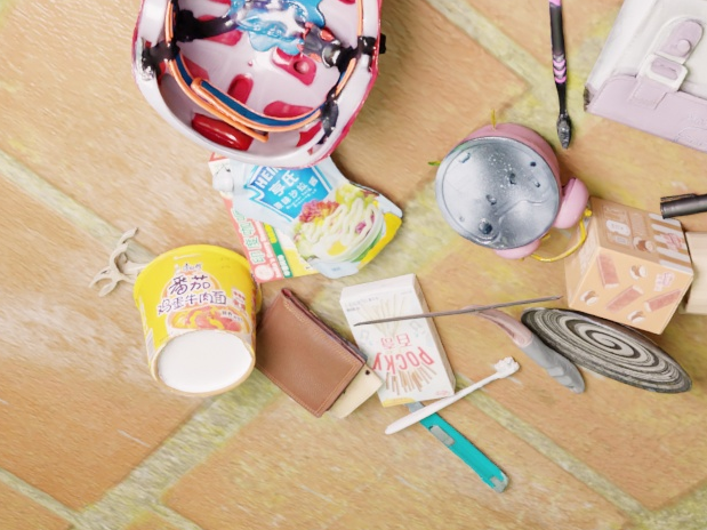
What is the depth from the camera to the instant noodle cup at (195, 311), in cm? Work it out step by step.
Edges: (195, 244), (195, 396)
Physical span across the view ≈ 16.1 cm
Span in pixels = 396 - 244 = 152 px
Focal length ≈ 1050 px
Distance from the camera = focal length · physical span / span in pixels = 1050 · 16.1 / 152 = 111.2 cm
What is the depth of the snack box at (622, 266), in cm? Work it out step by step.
Edges: (565, 262), (683, 299)
Physical span across the view ≈ 12.0 cm
Span in pixels = √((683 - 565)² + (299 - 262)²) = 124 px
Distance from the camera = focal length · physical span / span in pixels = 1050 · 12.0 / 124 = 101.6 cm
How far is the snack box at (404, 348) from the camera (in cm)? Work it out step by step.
Edges: (374, 281), (420, 401)
Physical span across the view ≈ 14.2 cm
Span in pixels = √((420 - 374)² + (401 - 281)²) = 129 px
Distance from the camera = focal length · physical span / span in pixels = 1050 · 14.2 / 129 = 115.6 cm
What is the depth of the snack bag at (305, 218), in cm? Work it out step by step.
Edges: (230, 211), (402, 212)
Physical span across the view ≈ 17.1 cm
Span in pixels = √((402 - 230)² + (212 - 211)²) = 172 px
Distance from the camera = focal length · physical span / span in pixels = 1050 · 17.1 / 172 = 104.4 cm
